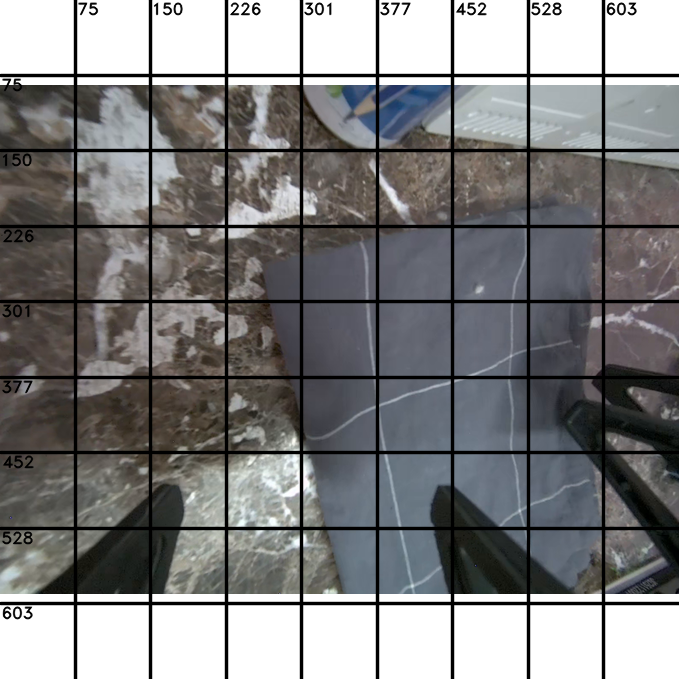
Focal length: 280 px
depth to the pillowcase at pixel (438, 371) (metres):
0.147
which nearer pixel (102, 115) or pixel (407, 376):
pixel (102, 115)
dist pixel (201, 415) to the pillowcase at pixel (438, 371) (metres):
0.112
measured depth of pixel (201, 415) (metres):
0.115
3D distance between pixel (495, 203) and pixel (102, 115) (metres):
0.188
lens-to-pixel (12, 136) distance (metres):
0.080
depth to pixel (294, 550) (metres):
0.141
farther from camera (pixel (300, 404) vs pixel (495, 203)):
pixel (495, 203)
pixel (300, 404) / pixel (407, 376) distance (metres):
0.053
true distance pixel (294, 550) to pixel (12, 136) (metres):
0.191
